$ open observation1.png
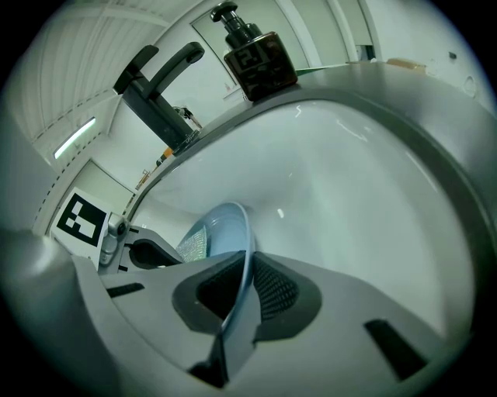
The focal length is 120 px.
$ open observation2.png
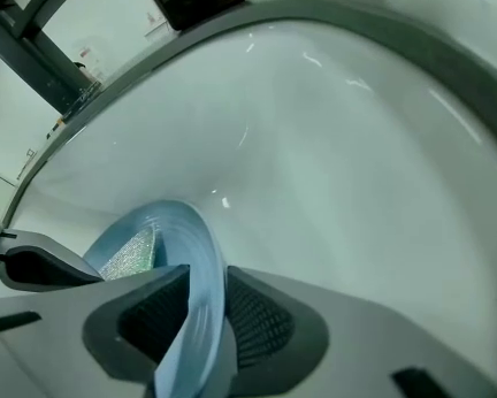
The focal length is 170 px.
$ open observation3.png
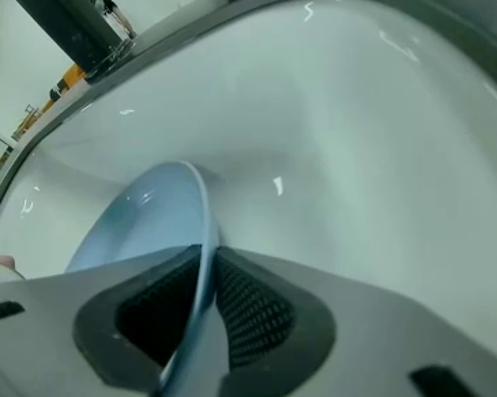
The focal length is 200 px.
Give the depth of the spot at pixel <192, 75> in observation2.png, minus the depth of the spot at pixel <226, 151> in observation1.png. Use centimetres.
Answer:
-4.8 cm.
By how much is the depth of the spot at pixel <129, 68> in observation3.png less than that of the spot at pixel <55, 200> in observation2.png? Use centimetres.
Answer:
3.9 cm.
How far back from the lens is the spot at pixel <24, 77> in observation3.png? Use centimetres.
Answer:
Approximately 183.2 cm.
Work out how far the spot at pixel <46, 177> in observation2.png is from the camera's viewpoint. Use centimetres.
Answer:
Approximately 13.9 cm.
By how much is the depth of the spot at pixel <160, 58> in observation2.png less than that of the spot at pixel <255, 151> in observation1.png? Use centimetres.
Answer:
5.5 cm.
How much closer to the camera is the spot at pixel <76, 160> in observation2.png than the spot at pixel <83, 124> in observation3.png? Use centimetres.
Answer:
3.3 cm.
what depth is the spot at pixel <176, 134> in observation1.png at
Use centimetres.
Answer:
Approximately 16.6 cm.
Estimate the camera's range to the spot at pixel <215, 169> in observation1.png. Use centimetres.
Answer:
Approximately 17.5 cm.
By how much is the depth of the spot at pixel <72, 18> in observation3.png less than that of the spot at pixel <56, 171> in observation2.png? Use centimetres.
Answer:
4.5 cm.
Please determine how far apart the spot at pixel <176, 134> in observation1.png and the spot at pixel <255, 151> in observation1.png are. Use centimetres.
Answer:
Approximately 14.0 cm.
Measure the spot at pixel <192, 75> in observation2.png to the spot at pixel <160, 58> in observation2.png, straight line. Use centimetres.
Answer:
Approximately 2.8 cm.
